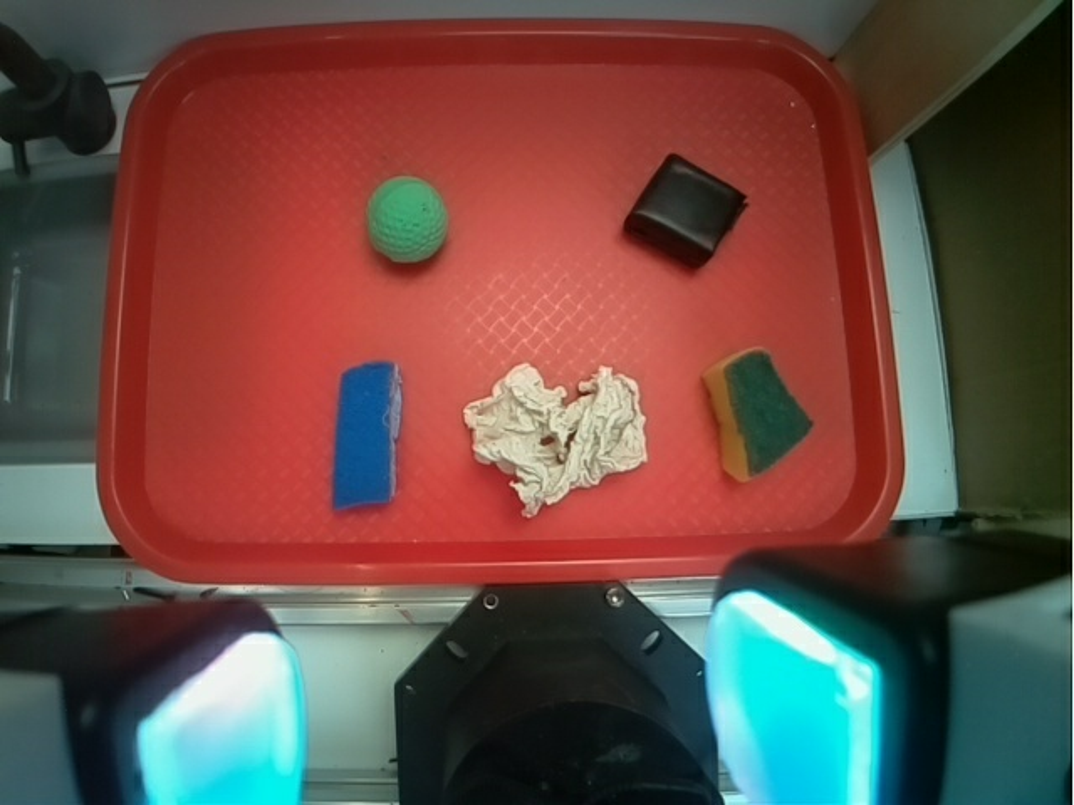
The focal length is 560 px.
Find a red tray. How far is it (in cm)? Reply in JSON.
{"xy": [504, 566], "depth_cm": 27.2}
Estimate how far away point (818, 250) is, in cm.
30.2
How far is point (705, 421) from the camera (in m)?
0.29
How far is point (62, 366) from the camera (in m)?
0.30
